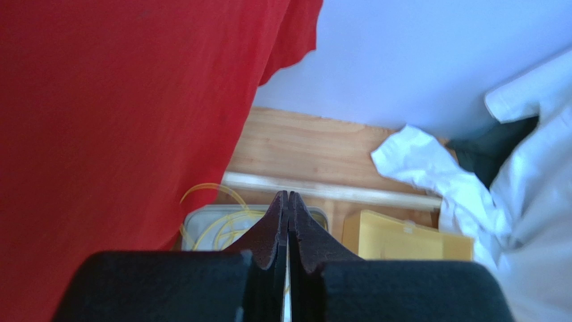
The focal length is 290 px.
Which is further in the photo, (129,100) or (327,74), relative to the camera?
(327,74)

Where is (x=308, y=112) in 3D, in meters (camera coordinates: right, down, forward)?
(0.031, -0.086, 0.492)

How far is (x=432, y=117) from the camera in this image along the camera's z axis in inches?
19.26

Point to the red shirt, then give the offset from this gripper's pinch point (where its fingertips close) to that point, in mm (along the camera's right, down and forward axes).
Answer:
[120, 101], offset (-62, -42, -42)

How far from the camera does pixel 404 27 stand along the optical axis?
12.52 inches

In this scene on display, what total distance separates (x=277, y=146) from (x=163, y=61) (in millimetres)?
344

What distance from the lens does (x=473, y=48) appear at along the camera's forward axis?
342 millimetres

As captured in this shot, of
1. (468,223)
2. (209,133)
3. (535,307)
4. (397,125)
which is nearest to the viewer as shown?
(209,133)

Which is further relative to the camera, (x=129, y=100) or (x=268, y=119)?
(x=268, y=119)

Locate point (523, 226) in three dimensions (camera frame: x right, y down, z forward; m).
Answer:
(0.322, 0.087, 0.396)

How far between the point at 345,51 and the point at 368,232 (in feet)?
0.888

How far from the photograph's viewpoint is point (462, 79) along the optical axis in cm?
39.4

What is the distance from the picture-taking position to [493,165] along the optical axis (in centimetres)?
49.4

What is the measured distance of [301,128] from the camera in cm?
48.5

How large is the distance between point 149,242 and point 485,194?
1.523 ft

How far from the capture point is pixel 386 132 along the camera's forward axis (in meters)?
0.528

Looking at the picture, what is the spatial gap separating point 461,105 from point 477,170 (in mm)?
138

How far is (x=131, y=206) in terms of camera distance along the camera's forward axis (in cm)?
16.1
